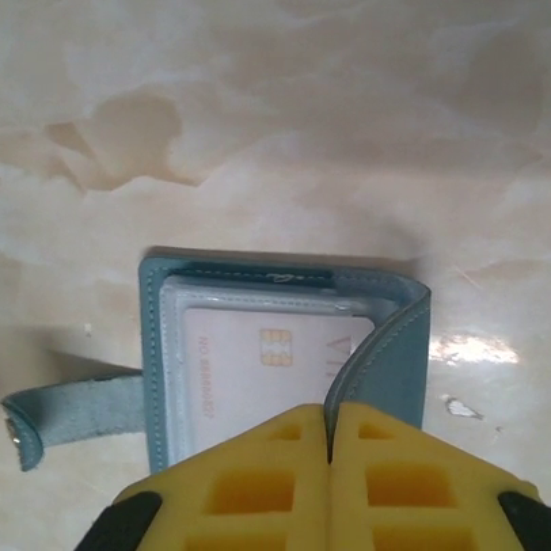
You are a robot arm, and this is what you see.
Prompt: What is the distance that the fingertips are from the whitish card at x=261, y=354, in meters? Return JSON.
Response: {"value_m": 0.062}

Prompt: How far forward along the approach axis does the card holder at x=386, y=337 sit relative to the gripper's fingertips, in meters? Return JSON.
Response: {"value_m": 0.041}

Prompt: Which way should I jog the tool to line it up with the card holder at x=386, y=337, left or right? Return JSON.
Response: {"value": "right"}

